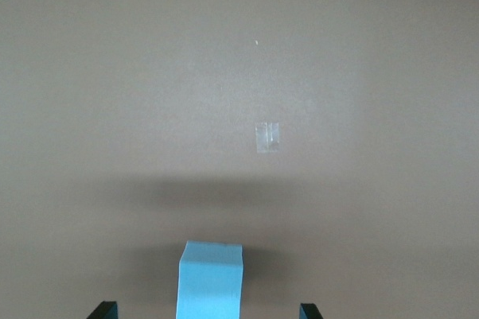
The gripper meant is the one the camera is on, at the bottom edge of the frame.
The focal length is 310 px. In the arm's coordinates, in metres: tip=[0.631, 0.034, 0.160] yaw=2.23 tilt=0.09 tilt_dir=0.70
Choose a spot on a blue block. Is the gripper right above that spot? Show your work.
Blue block: at (209, 285)
Spot straight below the gripper: (218, 224)
Error right in the picture ≈ -0.007 m
Error up in the picture ≈ -0.039 m
Picture right, in the arm's axes = (cos(yaw), sin(yaw)) = (cos(2.23), sin(2.23)) = (-0.612, 0.790)
Picture up, in the arm's axes = (-sin(yaw), cos(yaw)) = (-0.790, -0.612)
Move = error right · picture right + error up · picture up = -0.007 · (-0.612, 0.790) + (-0.039) · (-0.790, -0.612) = (0.035, 0.018) m
Target = tip + move = (0.631, 0.034) + (0.035, 0.018) = (0.666, 0.052) m
Distance to move = √(0.035² + 0.018²) = 0.039 m
Lined up (within 0.02 m)? 0.039 ≥ 0.02, so no
